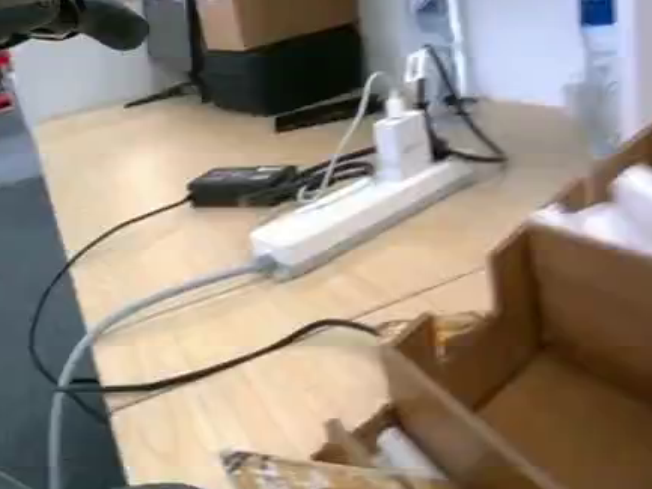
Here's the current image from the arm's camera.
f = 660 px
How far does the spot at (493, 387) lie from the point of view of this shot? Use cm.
25.9 centimetres or so.
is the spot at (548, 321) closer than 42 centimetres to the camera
yes
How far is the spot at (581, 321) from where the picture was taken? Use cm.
Maybe 24.0 centimetres.
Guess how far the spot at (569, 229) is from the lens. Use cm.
22.8 centimetres from the camera.
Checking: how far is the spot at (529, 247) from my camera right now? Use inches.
That's 9.7 inches.
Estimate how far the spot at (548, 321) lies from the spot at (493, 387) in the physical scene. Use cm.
Best guess: 3.2 centimetres.
